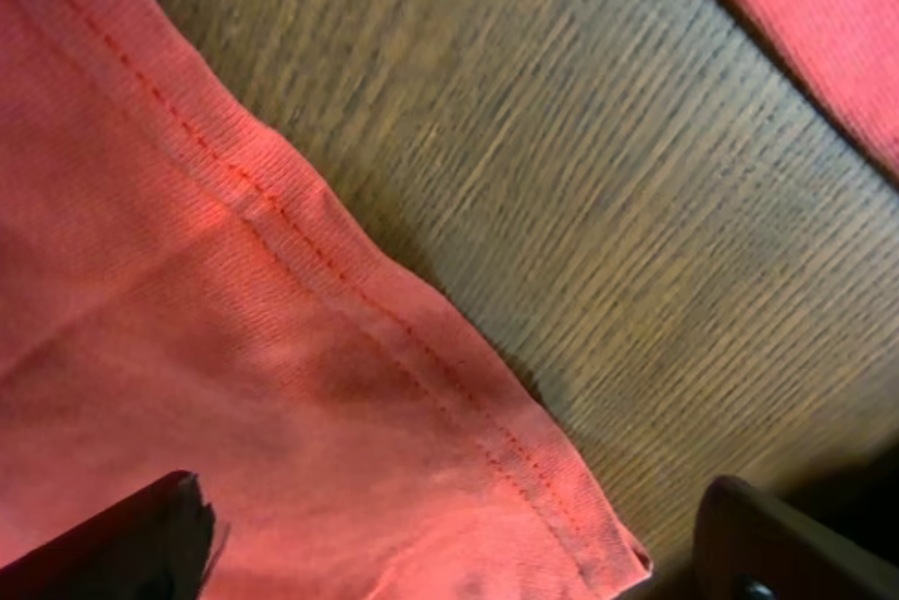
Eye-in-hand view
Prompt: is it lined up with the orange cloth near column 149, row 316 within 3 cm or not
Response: nope

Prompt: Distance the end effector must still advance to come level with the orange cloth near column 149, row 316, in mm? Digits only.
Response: 18

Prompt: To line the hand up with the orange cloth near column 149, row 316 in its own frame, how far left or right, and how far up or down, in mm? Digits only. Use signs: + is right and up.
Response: (-52, 24)

